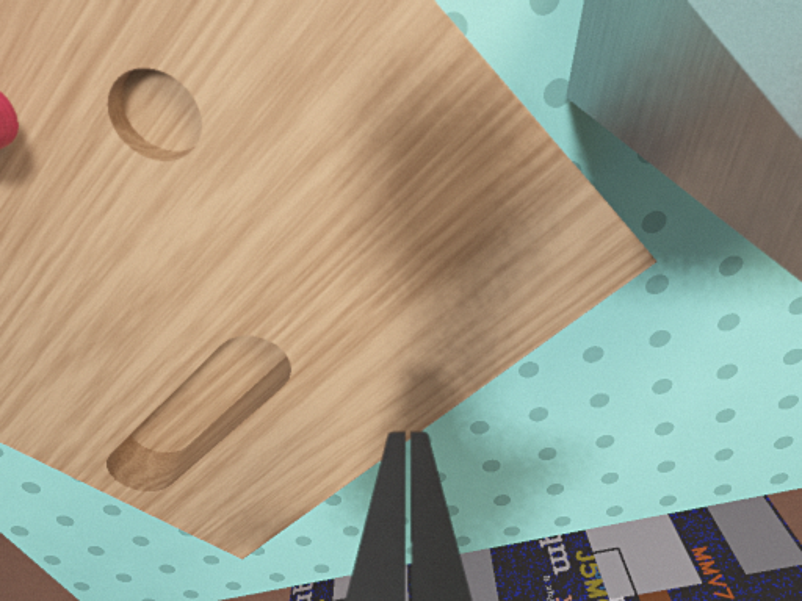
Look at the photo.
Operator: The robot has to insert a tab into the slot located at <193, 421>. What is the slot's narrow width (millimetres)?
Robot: 23mm
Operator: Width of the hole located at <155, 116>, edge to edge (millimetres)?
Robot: 21mm
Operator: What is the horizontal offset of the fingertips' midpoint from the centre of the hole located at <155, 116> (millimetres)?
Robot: 83mm
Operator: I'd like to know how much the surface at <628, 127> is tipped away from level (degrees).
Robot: 90°
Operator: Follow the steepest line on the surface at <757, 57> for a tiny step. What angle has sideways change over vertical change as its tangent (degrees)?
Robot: 18°
